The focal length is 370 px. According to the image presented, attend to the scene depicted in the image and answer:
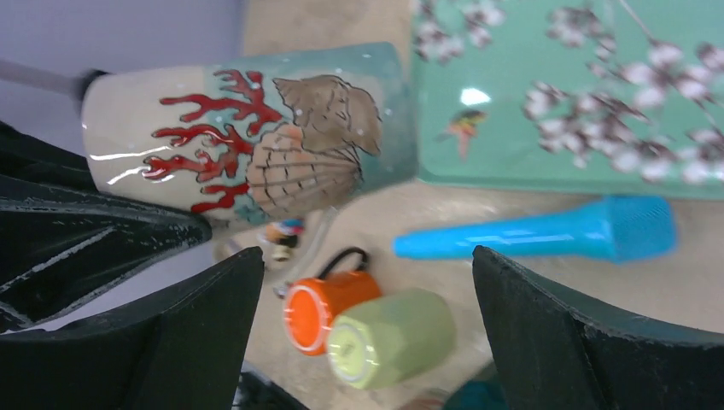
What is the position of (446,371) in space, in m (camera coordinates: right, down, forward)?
(0.080, 0.165, 0.377)

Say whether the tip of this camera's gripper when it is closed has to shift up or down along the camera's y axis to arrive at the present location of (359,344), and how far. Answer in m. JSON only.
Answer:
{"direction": "down", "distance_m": 0.086}

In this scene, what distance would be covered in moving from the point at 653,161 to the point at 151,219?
32.1 cm

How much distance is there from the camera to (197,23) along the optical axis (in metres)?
0.670

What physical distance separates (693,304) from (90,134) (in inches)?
14.34

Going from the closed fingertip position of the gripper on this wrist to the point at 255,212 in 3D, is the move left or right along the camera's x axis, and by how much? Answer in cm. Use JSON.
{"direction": "left", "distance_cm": 5.0}

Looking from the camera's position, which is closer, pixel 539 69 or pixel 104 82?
pixel 104 82

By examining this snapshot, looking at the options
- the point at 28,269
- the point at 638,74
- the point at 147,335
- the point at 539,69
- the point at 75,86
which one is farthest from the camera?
the point at 75,86

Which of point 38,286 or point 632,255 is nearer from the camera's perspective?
point 38,286

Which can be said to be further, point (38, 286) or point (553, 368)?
point (38, 286)

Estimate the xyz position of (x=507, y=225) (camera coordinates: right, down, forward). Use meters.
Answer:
(0.116, 0.012, 0.309)

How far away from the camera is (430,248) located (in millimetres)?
360

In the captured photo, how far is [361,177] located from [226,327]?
88mm

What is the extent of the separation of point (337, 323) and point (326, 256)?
0.590 ft

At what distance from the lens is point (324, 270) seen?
401 millimetres

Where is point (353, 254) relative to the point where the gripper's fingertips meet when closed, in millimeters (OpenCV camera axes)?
(-17, 30, 321)

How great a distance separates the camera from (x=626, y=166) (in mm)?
278

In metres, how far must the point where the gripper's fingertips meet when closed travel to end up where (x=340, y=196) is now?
0.045

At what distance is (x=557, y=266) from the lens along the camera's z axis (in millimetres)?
311

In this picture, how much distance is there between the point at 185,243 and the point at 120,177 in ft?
0.123

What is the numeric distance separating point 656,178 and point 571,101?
3.43 inches

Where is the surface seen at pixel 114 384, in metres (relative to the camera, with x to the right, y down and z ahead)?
(-0.044, 0.030, 0.063)

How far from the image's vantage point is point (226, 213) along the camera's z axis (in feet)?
0.541

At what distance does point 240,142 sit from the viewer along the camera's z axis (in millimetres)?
151

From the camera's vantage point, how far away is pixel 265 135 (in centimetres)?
15.2

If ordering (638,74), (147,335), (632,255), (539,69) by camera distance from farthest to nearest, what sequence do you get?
(539,69) → (638,74) → (632,255) → (147,335)

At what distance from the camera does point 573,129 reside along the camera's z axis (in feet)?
0.993
